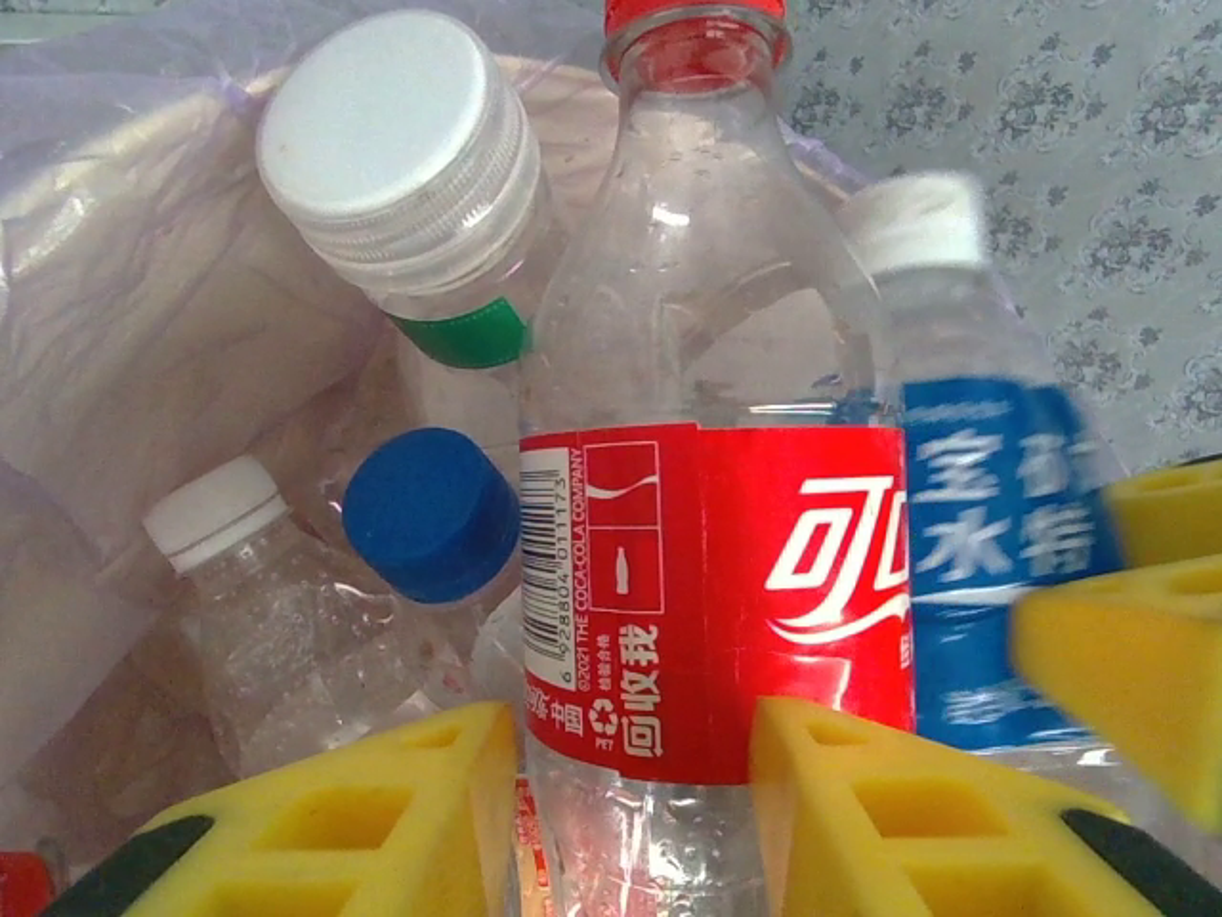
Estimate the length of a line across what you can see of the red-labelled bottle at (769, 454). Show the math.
Physical span ≈ 5.3 cm
Endpoints: (524, 462), (902, 451)
Span in pixels = sqrt((902 - 524)^2 + (462 - 451)^2) = 378 px
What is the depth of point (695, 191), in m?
0.107
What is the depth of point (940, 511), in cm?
13.1
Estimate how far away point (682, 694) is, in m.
0.092
